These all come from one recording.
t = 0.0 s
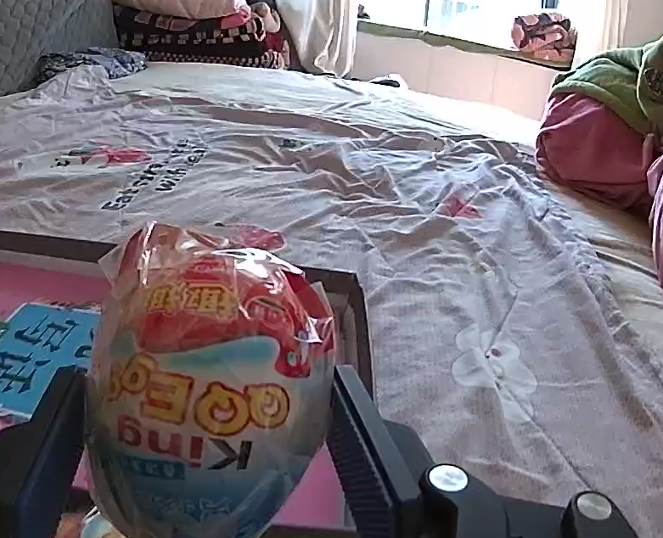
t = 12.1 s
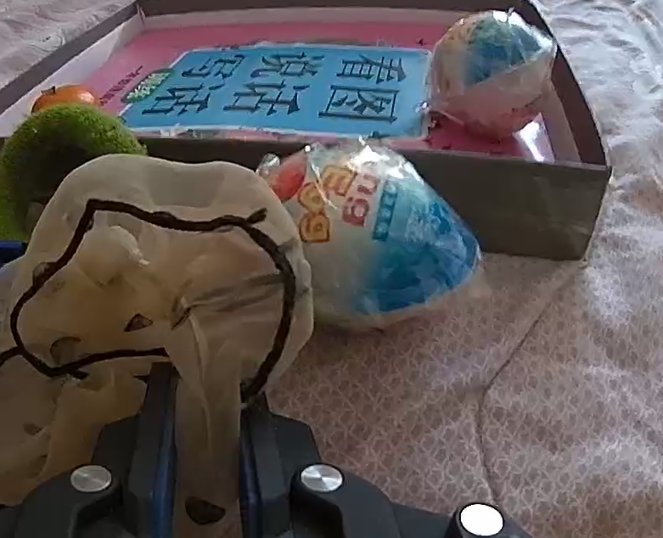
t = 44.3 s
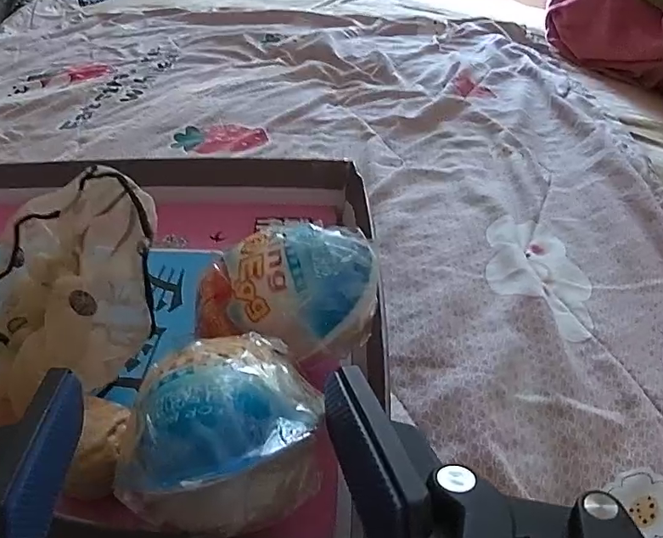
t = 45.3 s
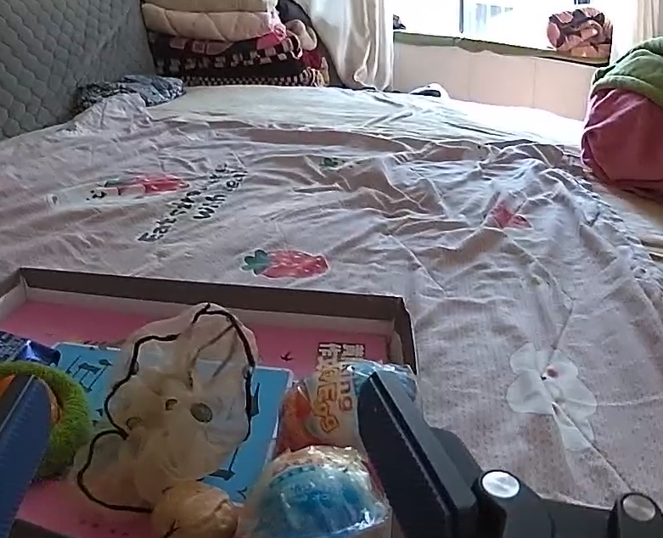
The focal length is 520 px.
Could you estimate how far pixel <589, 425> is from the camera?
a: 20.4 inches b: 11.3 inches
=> b
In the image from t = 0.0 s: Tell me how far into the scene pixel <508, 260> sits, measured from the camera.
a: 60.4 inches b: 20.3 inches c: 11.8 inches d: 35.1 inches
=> b
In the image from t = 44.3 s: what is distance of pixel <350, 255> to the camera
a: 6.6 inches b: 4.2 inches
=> a
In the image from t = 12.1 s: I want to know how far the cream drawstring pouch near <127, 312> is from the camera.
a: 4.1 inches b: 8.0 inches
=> a
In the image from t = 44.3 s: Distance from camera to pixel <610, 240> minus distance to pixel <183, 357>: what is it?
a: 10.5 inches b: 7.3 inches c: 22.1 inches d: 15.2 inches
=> b
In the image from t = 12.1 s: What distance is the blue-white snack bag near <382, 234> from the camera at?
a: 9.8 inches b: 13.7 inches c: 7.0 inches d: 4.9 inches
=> d
